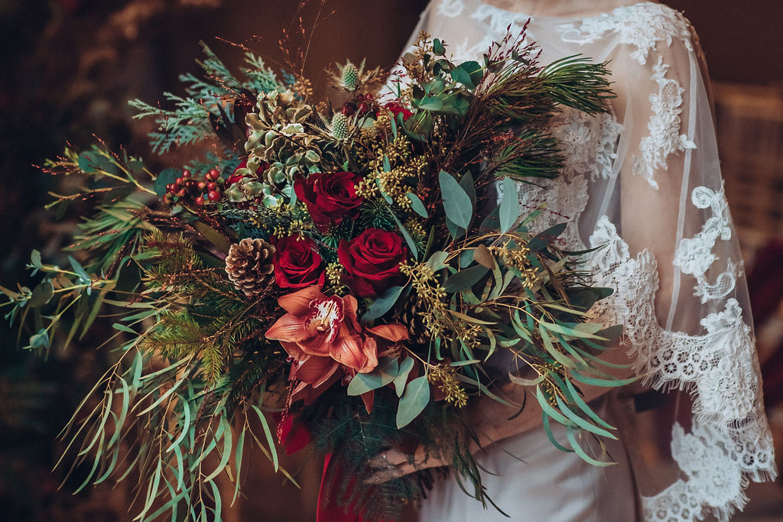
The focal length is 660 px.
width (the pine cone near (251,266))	5.0 centimeters
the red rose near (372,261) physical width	5.8 centimeters
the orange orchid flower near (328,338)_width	11.4 centimeters
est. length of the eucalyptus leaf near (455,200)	4.9 centimeters
